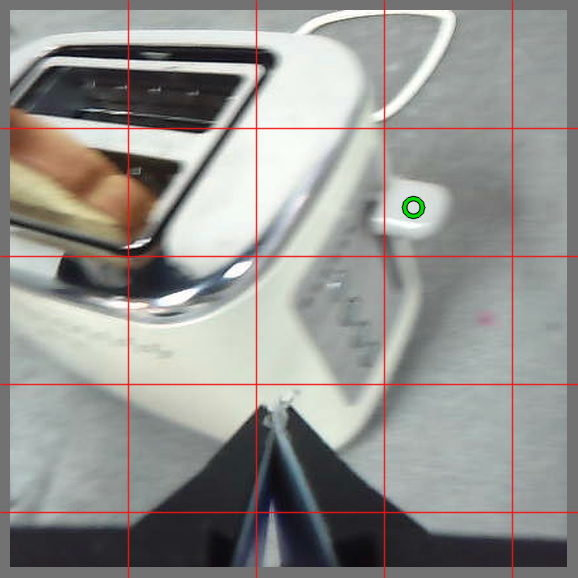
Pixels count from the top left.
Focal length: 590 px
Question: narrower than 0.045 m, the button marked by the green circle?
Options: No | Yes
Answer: Yes

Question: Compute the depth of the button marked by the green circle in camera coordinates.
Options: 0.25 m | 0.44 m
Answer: 0.25 m

